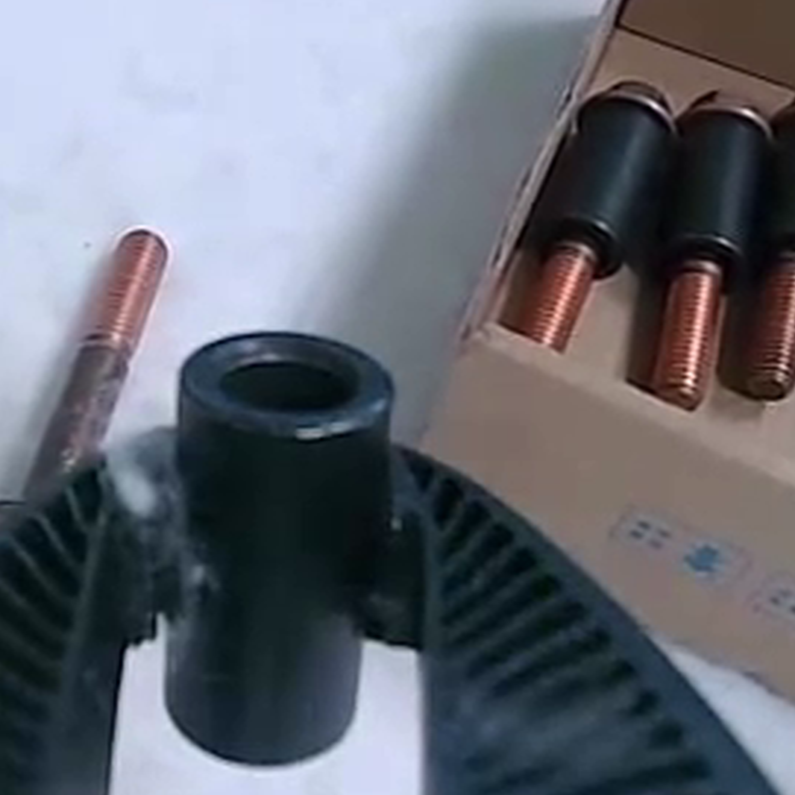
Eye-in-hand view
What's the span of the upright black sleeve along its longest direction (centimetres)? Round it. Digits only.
4

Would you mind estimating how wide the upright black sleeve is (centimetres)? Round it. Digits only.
2

